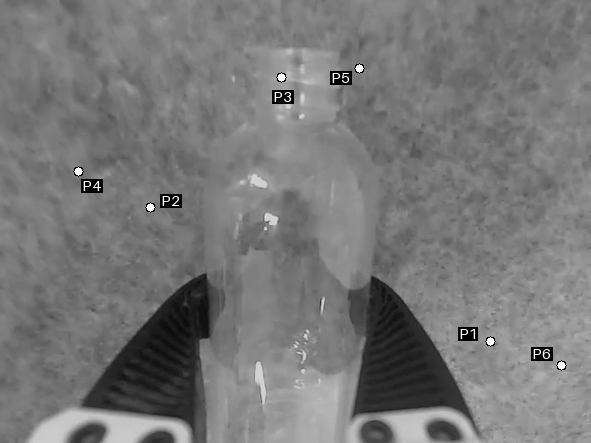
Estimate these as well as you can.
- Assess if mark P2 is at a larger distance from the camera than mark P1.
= no
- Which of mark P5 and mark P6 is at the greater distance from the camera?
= mark P6
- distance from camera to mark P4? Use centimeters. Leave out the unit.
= 11.3
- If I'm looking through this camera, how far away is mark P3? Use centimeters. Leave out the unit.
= 10.7
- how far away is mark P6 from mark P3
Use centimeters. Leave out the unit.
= 14.7
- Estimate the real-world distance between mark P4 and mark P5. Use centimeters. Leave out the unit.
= 8.0
